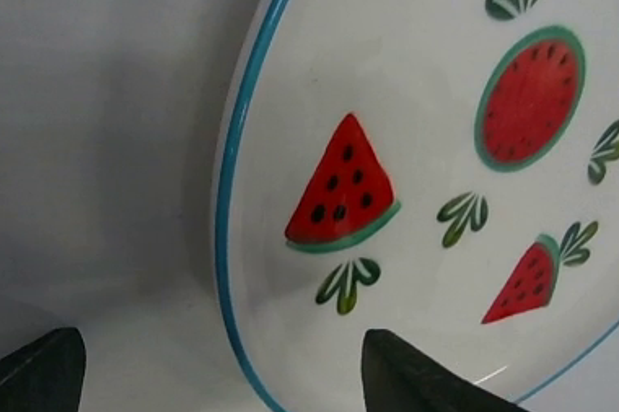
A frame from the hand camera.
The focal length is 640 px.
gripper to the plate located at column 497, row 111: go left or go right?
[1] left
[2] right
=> [2] right
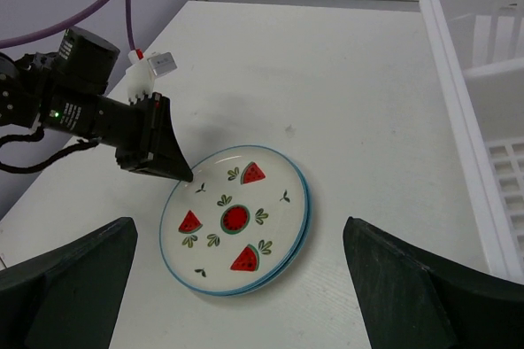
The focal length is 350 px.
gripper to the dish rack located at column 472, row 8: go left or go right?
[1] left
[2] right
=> [2] right
